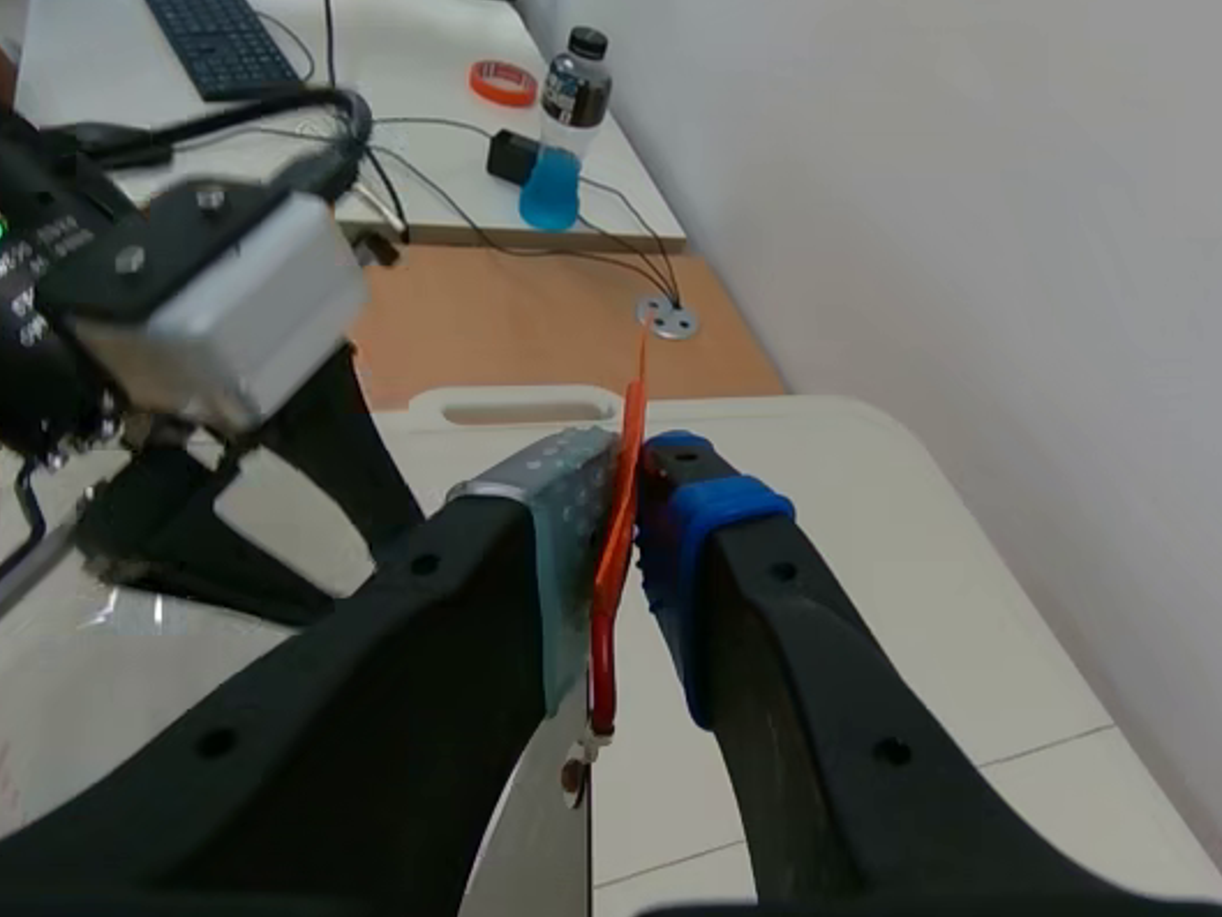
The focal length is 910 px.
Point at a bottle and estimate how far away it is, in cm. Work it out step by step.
Pixel: (578, 81)
Endpoints: (548, 230), (589, 29)
Size in pixels = √((589 - 548)² + (230 - 29)²) = 205 px
True size ≈ 22.8 cm
Distance = focal length × true size / size in pixels = 910 × 22.8 / 205 = 101.2 cm
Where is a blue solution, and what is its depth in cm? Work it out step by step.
Pixel: (553, 190)
Endpoints: (548, 230), (552, 149)
Size in pixels = √((552 - 548)² + (230 - 149)²) = 81 px
True size ≈ 9.2 cm
Distance = focal length × true size / size in pixels = 910 × 9.2 / 81 = 103.4 cm
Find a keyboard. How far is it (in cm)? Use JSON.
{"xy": [229, 56], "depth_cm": 105.2}
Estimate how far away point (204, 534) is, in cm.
22.7
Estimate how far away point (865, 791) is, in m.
0.061
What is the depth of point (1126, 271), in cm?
63.8
